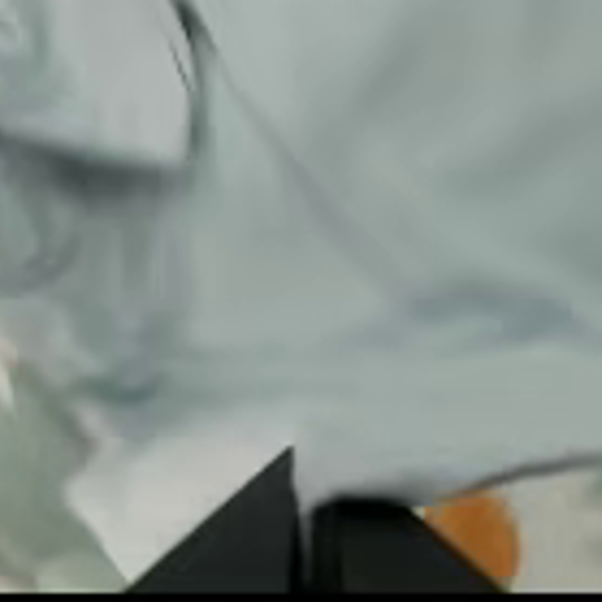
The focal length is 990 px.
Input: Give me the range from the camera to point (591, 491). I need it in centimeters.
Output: Somewhere near 31 centimeters.
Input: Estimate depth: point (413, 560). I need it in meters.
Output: I'd estimate 0.14 meters.
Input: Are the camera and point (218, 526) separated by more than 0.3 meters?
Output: no
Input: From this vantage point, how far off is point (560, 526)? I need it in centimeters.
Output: It's 32 centimeters away.
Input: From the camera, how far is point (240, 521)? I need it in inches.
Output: The depth is 6 inches.
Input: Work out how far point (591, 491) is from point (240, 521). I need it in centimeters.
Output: Looks like 19 centimeters.
